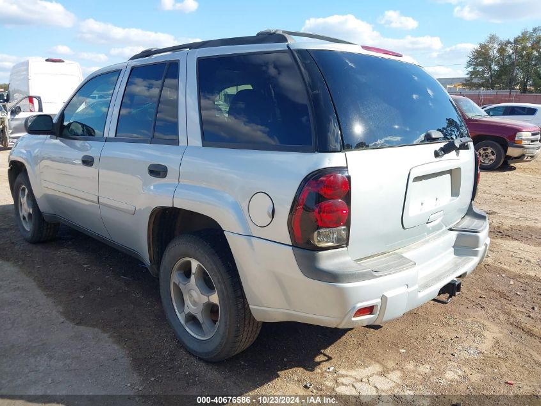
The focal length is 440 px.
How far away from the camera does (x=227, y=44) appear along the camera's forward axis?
294 centimetres

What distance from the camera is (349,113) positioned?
7.90 ft

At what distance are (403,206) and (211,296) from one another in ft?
4.33

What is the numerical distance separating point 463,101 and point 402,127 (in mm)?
10076

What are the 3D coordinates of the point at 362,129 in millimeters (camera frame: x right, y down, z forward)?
(507, -403, 2426)

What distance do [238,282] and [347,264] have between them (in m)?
0.69

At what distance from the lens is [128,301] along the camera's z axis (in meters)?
3.76

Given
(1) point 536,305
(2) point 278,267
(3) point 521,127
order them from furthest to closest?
(3) point 521,127 > (1) point 536,305 > (2) point 278,267

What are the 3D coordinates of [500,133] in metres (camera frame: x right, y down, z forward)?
(5.63, -1.70, 10.79)

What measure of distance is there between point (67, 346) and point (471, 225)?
301 centimetres

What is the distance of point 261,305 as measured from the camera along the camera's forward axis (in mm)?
2494

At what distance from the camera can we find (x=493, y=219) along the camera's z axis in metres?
6.56

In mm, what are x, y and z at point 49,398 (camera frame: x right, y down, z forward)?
(-1293, 1142, 2569)

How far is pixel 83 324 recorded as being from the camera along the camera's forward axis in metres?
3.37

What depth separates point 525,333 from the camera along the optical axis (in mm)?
3306

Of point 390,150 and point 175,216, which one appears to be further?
point 175,216

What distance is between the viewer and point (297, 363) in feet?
9.63

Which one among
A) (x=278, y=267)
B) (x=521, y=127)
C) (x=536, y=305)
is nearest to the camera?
(x=278, y=267)

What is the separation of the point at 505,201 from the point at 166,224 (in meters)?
6.64

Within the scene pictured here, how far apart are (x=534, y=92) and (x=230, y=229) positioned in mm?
56581

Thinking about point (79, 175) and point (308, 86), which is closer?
point (308, 86)

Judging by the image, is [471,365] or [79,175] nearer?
[471,365]

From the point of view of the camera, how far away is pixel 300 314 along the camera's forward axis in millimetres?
2387
